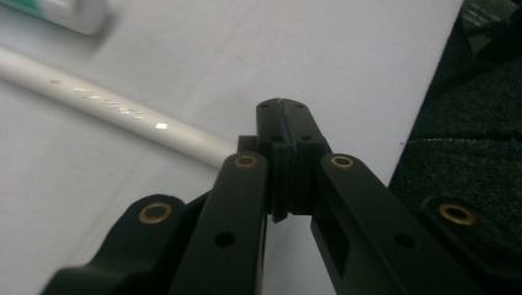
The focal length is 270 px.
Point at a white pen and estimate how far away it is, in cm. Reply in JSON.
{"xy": [111, 111], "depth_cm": 12.2}
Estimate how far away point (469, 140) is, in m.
0.135
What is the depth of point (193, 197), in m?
0.120
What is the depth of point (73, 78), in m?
0.123
